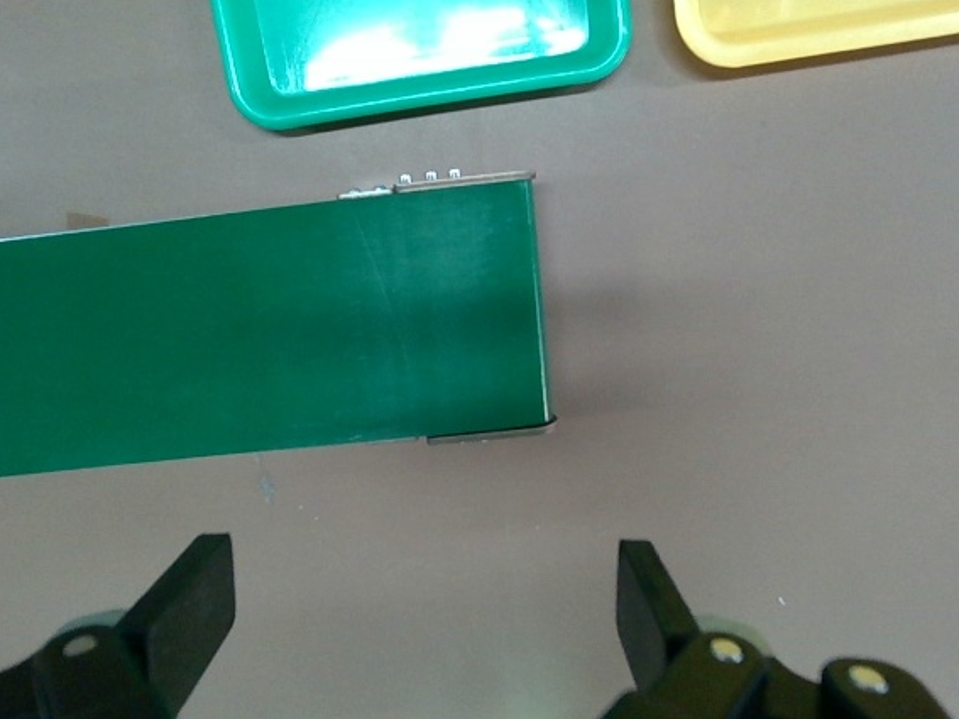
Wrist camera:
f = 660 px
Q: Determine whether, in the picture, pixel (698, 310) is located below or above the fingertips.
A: Above.
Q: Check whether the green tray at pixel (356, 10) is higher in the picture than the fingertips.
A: Yes.
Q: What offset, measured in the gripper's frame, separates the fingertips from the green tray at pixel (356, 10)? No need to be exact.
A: Left: 6 cm; up: 23 cm; forward: 28 cm.
